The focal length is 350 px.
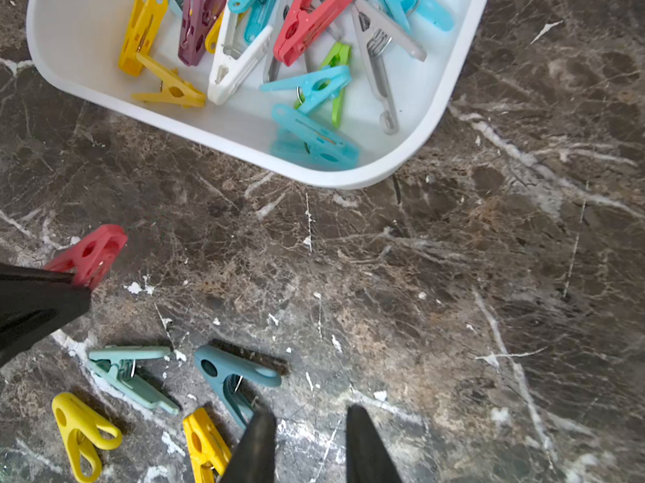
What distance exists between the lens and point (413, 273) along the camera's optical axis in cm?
20.4

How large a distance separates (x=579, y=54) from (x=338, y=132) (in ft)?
0.444

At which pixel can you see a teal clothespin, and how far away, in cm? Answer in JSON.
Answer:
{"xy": [233, 372], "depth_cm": 20.6}

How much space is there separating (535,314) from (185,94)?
242 mm

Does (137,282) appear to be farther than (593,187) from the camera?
Yes

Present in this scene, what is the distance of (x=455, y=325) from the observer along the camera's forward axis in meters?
0.198

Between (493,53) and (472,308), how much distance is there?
5.38 inches

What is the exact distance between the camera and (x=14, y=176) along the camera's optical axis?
0.894 feet

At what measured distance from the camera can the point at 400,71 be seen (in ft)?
0.687

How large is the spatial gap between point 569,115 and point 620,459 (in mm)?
164

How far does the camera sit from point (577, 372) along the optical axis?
18.5 centimetres

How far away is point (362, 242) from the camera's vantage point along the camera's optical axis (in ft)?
0.692

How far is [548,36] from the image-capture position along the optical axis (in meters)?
0.196

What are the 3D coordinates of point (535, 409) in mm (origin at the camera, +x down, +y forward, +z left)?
(81, 187, -109)

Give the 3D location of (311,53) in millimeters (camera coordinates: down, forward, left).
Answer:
(-113, 221, 8)

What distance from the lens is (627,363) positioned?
180 mm

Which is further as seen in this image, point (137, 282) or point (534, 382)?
point (137, 282)

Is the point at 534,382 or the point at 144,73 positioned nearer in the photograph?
the point at 534,382
